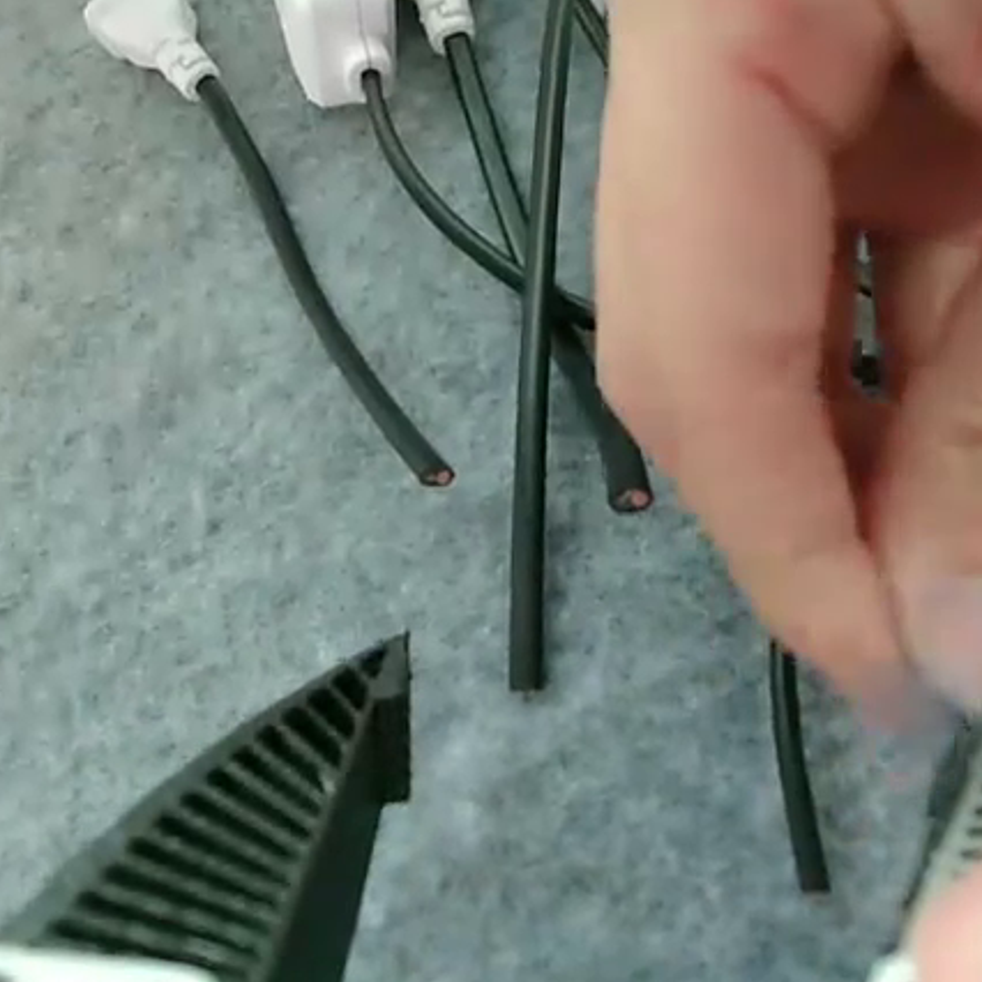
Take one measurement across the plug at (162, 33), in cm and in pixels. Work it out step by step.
Physical size ~ 1.6 cm
Edges: (126, 61), (193, 11)
Size in pixels = sqrt((193 - 126)**2 + (61 - 11)**2) = 84 px
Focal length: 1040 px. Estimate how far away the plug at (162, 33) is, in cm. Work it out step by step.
Distance from the camera = focal length * physical size / size in pixels = 1040 * 1.6 / 84 = 19.8 cm
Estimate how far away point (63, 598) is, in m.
0.170
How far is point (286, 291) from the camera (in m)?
0.174
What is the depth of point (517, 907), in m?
0.133
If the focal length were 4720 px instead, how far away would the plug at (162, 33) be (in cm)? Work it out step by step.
Distance from the camera = focal length * physical size / size in pixels = 4720 * 1.6 / 84 = 89.9 cm
